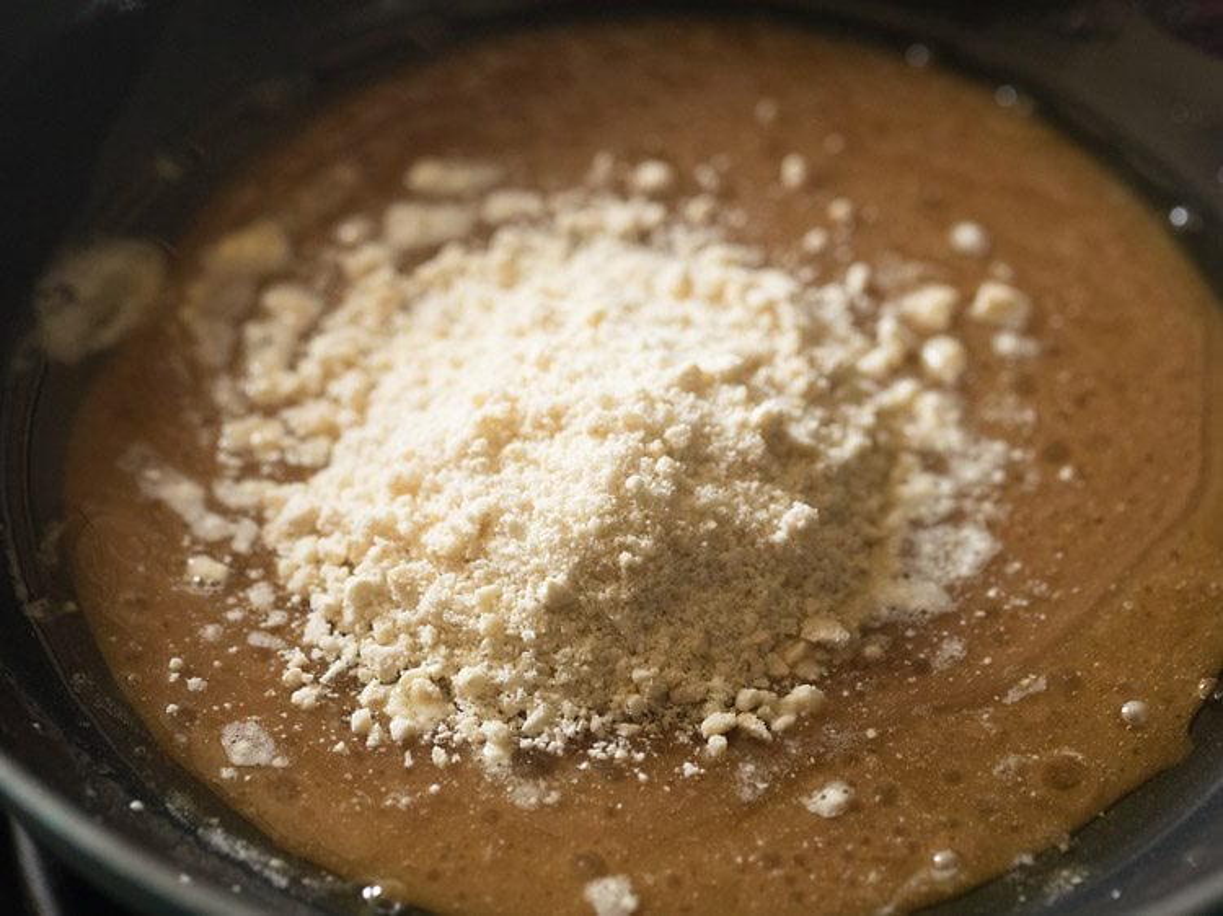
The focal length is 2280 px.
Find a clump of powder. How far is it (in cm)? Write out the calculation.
Position in the image: (596, 473)
Endpoints: (224, 460), (1000, 480)
Span in pixels = √((1000 - 224)² + (480 - 460)²) = 776 px
Real span ≈ 10.5 cm
Distance = focal length × real span / span in pixels = 2280 × 10.5 / 776 = 30.9 cm
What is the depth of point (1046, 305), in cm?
34.4
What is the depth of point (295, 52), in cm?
38.1
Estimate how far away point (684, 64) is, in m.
0.38
